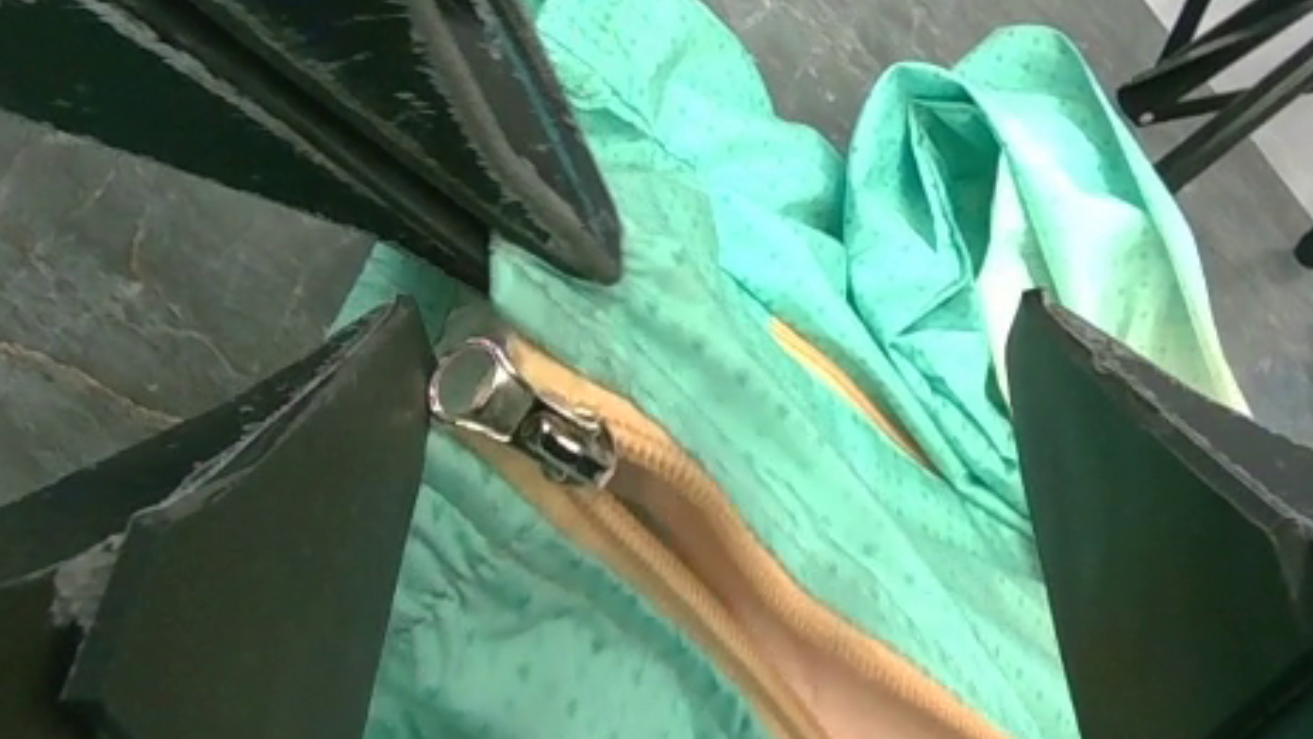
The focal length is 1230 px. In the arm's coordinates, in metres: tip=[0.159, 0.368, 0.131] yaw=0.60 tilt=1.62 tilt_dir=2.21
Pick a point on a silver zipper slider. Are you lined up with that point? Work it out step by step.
Silver zipper slider: pixel (485, 400)
Where the gripper would land if lowered straight down: (631, 396)
Offset right in the picture ~ -0.020 m
Offset up in the picture ~ -0.008 m
Picture right, in the arm's axes = (cos(yaw), sin(yaw)) = (cos(0.60), sin(0.60)) = (0.825, 0.565)
Picture up, in the arm's axes = (-sin(yaw), cos(yaw)) = (-0.565, 0.825)
Move = offset right * picture right + offset up * picture up = -0.020 * (0.825, 0.565) + (-0.008) * (-0.565, 0.825) = (-0.012, -0.018) m
New position = tip + move = (0.159, 0.368) + (-0.012, -0.018) = (0.147, 0.350) m
Length of the move = sqrt((-0.012)**2 + (-0.018)**2) = 0.022 m
Lined up (within 0.02 m)? 0.022 >= 0.02, so no
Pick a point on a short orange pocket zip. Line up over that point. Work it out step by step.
Short orange pocket zip: pixel (635, 505)
Where the gripper would land if lowered straight down: (631, 396)
Offset right in the picture ~ 0.004 m
Offset up in the picture ~ -0.012 m
Picture right, in the arm's axes = (cos(yaw), sin(yaw)) = (cos(0.60), sin(0.60)) = (0.825, 0.565)
Picture up, in the arm's axes = (-sin(yaw), cos(yaw)) = (-0.565, 0.825)
Move = offset right * picture right + offset up * picture up = 0.004 * (0.825, 0.565) + (-0.012) * (-0.565, 0.825) = (0.010, -0.008) m
New position = tip + move = (0.159, 0.368) + (0.010, -0.008) = (0.169, 0.360) m
Length of the move = sqrt(0.010**2 + (-0.008)**2) = 0.013 m
Already lined up (within 0.02 m)? 0.013 < 0.02, so yes
